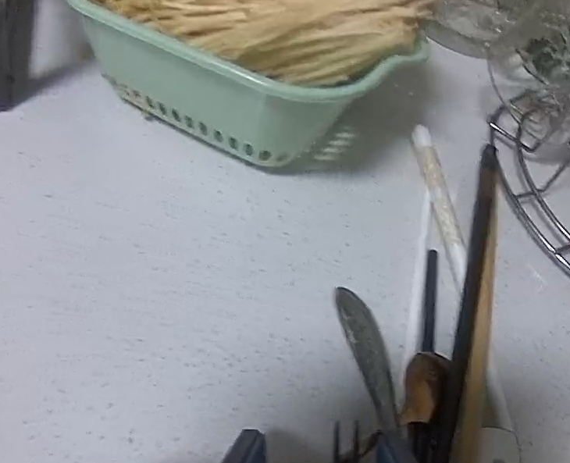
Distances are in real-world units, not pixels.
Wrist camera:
[request] If I drew a straight line from point column 164, row 61 to point column 128, row 164, how long would it be? Reply in plain English.
[reply] The direct distance between point column 164, row 61 and point column 128, row 164 works out to 5.1 centimeters.
[request] If you stretched a string from point column 90, row 161 straight to point column 81, row 0, how long would it be? Reply in plain English.
[reply] The distance from point column 90, row 161 to point column 81, row 0 is 6.7 centimeters.
[request] Tell me the distance between the camera and point column 19, row 222. Reply in plain English.
[reply] From the viewpoint of this photo, point column 19, row 222 is 20.8 centimeters away.
[request] Is point column 128, row 164 nearer the camera than point column 164, row 61 is?
[reply] No.
[request] need distance point column 19, row 222 to point column 135, row 248
Reply in plain English.
[reply] Between point column 19, row 222 and point column 135, row 248, the distance is 4.8 centimeters.
[request] How far off is point column 135, row 248 from whoever took this picture? Reply in plain English.
[reply] Point column 135, row 248 is at a depth of 21.2 centimeters.
[request] How far from the camera would you say point column 81, row 0 is? Reply in plain English.
[reply] Looking through the camera, point column 81, row 0 is about 19.7 centimeters away.
